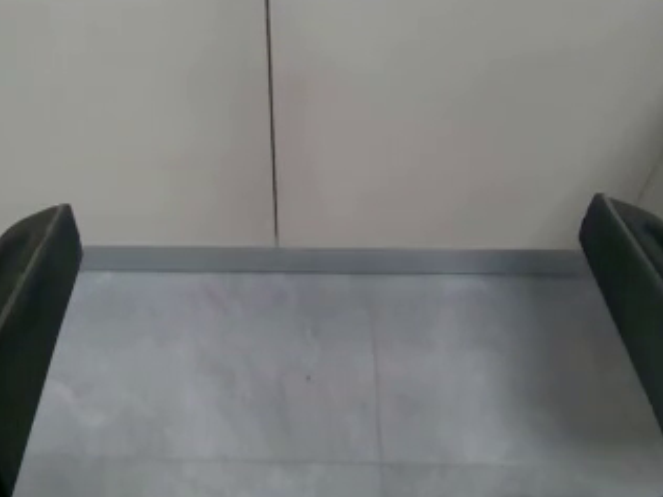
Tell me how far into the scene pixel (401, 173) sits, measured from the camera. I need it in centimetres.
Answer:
77.3
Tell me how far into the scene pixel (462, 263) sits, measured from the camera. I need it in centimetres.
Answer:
98.1
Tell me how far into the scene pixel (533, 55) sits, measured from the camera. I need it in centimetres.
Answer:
66.2
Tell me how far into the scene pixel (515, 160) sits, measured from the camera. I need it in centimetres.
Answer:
76.4
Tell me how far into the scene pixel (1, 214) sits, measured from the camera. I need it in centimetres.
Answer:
78.2
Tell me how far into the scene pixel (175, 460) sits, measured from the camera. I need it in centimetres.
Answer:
79.8
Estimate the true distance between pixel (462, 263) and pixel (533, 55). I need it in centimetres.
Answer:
37.9
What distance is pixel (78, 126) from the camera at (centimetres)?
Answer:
69.7
